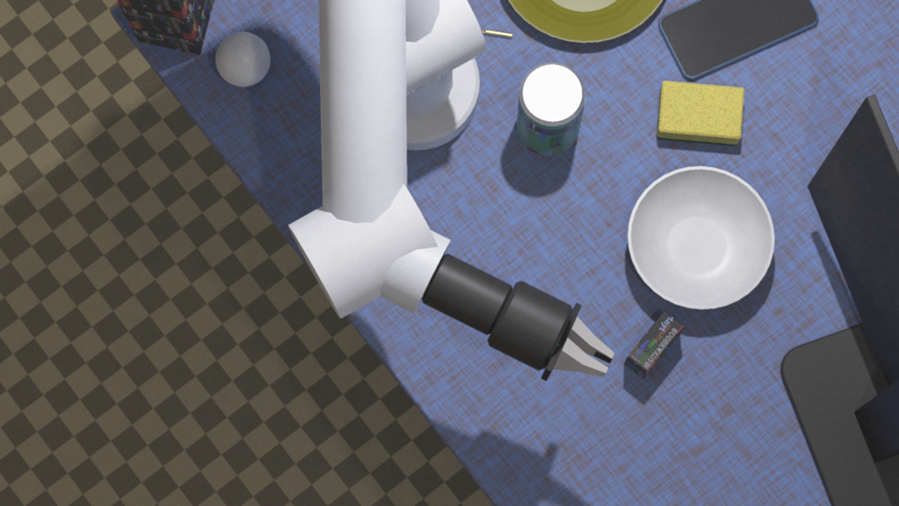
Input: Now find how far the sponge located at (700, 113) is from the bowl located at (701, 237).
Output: Roughly 0.13 metres.
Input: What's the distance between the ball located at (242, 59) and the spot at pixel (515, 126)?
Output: Roughly 0.29 metres.
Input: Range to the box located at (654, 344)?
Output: Roughly 2.01 metres.
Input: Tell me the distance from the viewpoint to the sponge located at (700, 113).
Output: Roughly 2.07 metres.
